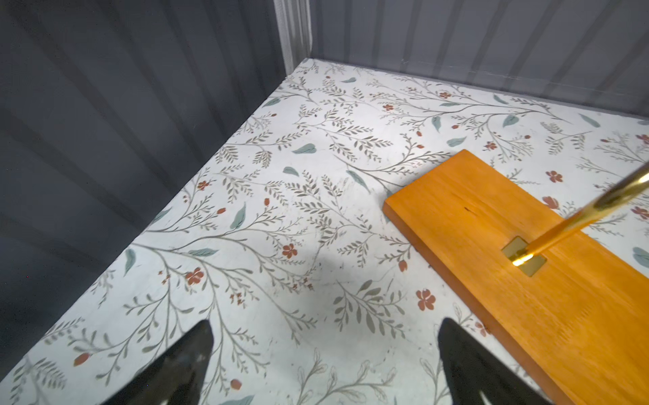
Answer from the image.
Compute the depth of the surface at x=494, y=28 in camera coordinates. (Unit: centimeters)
about 33.4cm
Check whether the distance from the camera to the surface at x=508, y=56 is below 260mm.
nope
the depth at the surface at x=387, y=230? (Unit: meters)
about 0.232m
